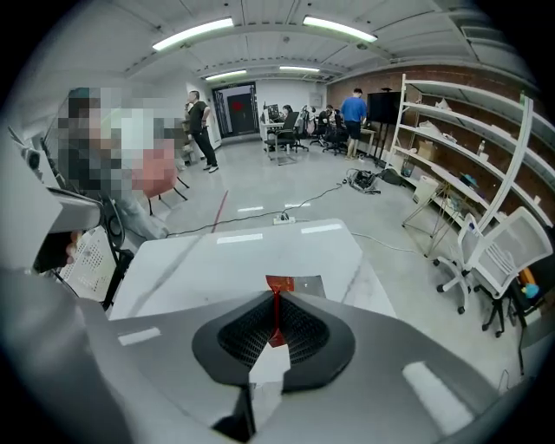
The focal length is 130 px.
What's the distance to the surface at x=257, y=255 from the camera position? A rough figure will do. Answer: 44 centimeters
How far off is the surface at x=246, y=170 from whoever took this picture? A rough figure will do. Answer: 229 centimeters
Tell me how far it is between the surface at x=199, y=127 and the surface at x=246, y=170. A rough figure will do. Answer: 123 centimeters
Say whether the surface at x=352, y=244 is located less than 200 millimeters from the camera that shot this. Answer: no
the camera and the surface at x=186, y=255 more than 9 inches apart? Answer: yes
